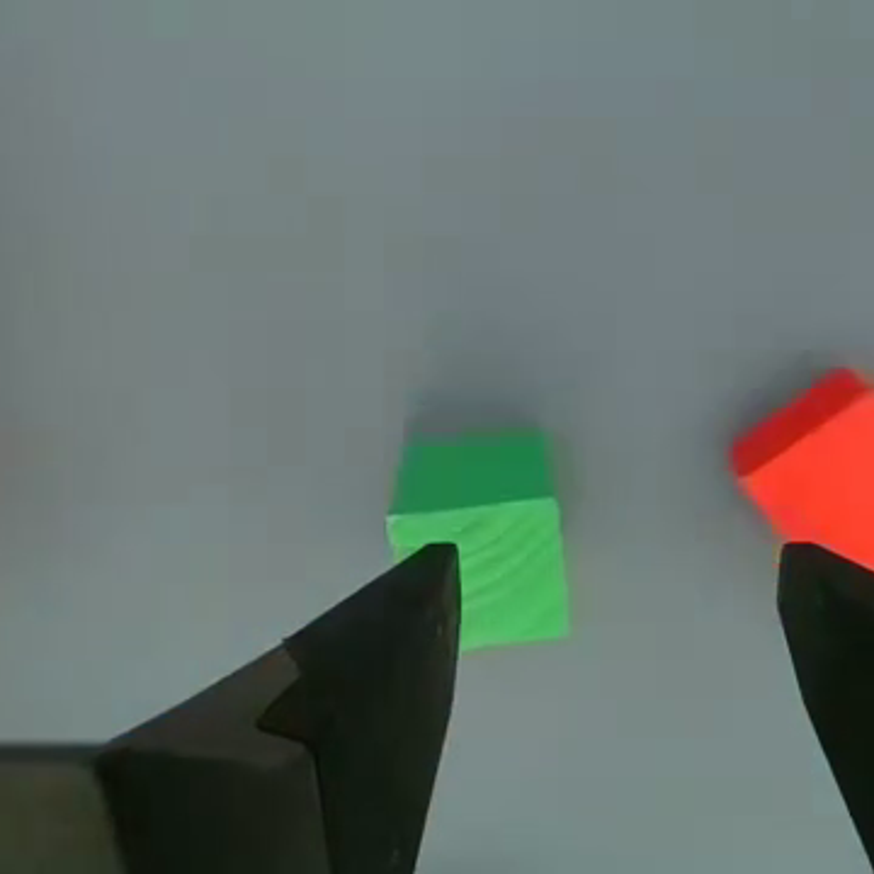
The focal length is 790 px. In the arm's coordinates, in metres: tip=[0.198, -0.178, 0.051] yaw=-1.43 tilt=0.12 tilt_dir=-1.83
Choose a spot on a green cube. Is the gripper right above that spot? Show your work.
Green cube: at (477, 532)
Spot straight below the gripper: (557, 408)
Offset right in the image: about -0.019 m
Offset up in the image: about -0.013 m
Image right, in the arm's axes = (cos(yaw), sin(yaw)) = (cos(-1.43), sin(-1.43)) = (0.140, -0.990)
Image up, in the arm's axes = (-sin(yaw), cos(yaw)) = (0.990, 0.140)
Move = offset right * image right + offset up * image up = -0.019 * (0.140, -0.990) + (-0.013) * (0.990, 0.140) = (-0.016, 0.017) m
Target = tip + move = (0.198, -0.178) + (-0.016, 0.017) = (0.182, -0.161) m
Length of the move = sqrt((-0.016)^2 + 0.017^2) = 0.023 m
Lined up (within 0.02 m)? 0.023 >= 0.02, so no
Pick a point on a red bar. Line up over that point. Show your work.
Red bar: at (867, 494)
Spot straight below the gripper: (557, 408)
Offset right in the image: about 0.066 m
Offset up in the image: about -0.016 m
Image right, in the arm's axes = (cos(yaw), sin(yaw)) = (cos(-1.43), sin(-1.43)) = (0.140, -0.990)
Image up, in the arm's axes = (-sin(yaw), cos(yaw)) = (0.990, 0.140)
Move = offset right * image right + offset up * image up = 0.066 * (0.140, -0.990) + (-0.016) * (0.990, 0.140) = (-0.007, -0.068) m
Target = tip + move = (0.198, -0.178) + (-0.007, -0.068) = (0.191, -0.246) m
Length of the move = sqrt((-0.007)^2 + (-0.068)^2) = 0.068 m
Already lined up (within 0.02 m)? 0.068 >= 0.02, so no
